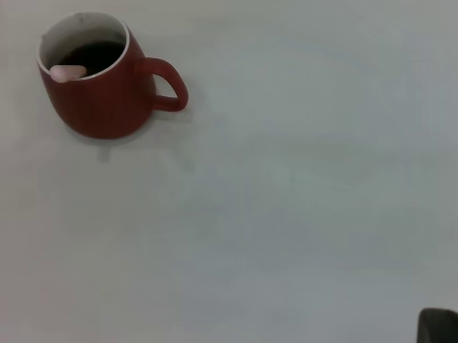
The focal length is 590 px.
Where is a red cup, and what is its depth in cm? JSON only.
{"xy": [103, 85], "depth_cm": 51.4}
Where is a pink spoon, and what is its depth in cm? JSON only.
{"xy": [69, 72], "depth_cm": 51.8}
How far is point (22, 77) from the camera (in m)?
0.617
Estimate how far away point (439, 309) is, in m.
0.495
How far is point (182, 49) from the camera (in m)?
0.634
